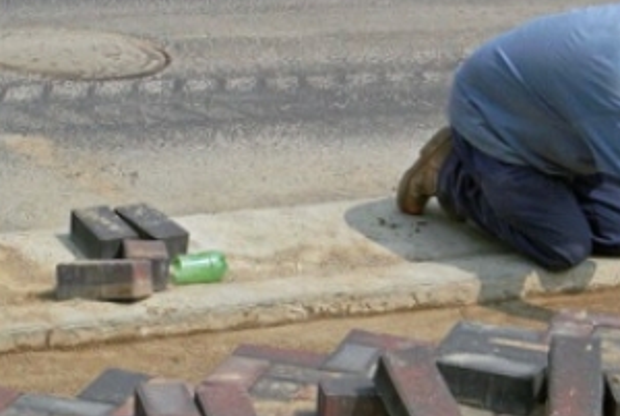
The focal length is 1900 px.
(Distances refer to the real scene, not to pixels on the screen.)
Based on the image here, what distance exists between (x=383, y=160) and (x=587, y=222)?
138 cm

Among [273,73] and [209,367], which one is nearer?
[209,367]

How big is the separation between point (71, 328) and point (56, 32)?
3762mm

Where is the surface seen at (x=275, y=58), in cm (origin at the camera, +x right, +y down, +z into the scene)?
(-17, -74, 944)

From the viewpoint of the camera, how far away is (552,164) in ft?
22.8

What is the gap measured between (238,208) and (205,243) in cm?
64

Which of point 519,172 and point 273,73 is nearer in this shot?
point 519,172

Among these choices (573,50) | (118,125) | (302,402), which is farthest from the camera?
(118,125)

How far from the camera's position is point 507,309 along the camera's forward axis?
6721mm

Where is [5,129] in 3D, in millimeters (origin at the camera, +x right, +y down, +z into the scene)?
(-1299, -335, 8030)

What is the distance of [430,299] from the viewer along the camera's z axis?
663cm

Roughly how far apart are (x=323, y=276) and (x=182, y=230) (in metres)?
0.52

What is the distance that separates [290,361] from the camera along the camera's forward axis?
5.87 m

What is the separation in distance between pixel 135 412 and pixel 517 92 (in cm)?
237

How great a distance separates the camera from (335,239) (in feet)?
23.2

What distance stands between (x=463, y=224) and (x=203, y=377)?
182 cm

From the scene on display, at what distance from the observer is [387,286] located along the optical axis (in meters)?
6.57

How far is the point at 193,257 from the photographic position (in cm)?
654

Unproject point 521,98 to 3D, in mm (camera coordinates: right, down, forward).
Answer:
(769, -398, 6926)

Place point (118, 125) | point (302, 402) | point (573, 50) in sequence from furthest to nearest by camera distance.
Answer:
1. point (118, 125)
2. point (573, 50)
3. point (302, 402)

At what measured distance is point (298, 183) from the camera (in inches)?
307

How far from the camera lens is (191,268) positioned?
6.49 meters

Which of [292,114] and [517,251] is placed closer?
[517,251]
